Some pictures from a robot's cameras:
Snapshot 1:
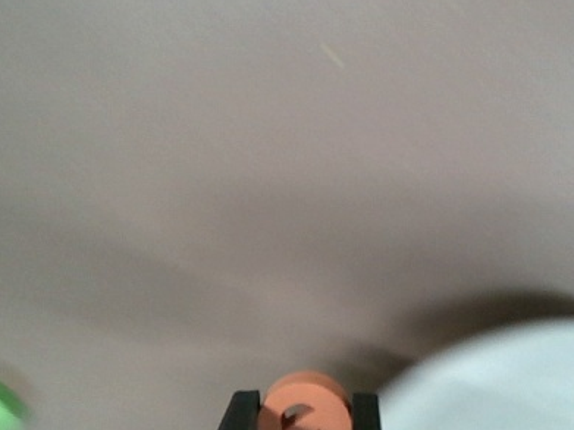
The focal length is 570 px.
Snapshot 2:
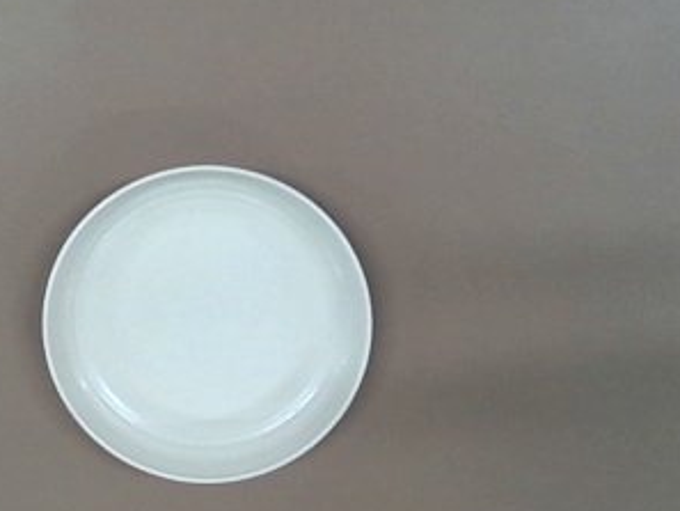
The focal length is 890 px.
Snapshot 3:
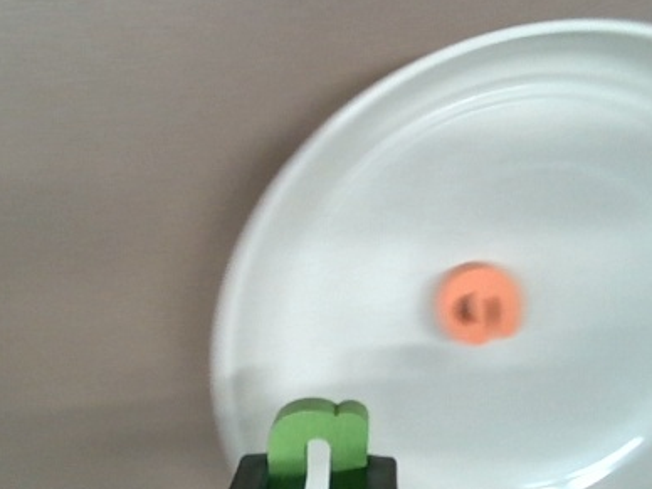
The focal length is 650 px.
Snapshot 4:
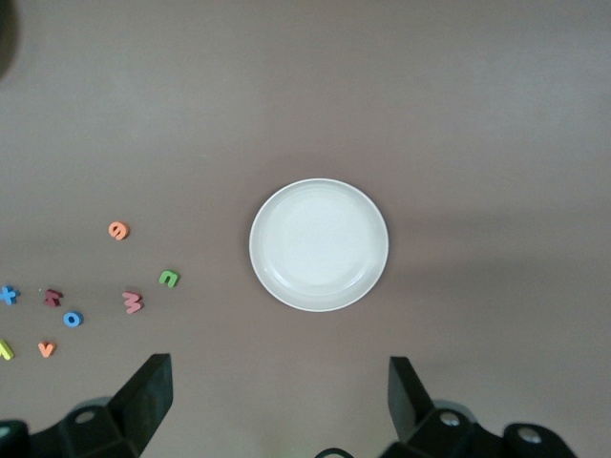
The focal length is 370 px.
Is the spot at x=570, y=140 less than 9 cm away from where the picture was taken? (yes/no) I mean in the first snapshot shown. No
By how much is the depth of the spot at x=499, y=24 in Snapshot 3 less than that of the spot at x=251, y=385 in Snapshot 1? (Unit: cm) 4.3
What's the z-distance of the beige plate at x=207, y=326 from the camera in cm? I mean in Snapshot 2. 54.9
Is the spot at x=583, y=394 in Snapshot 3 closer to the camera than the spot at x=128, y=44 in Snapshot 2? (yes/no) Yes
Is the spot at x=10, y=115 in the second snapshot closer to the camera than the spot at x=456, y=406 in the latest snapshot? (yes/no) Yes
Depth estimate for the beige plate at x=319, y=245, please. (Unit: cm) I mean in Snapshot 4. 55.1
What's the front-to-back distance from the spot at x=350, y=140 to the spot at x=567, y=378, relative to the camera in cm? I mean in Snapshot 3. 3.3
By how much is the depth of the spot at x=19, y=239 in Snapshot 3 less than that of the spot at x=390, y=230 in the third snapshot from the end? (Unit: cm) 35.7
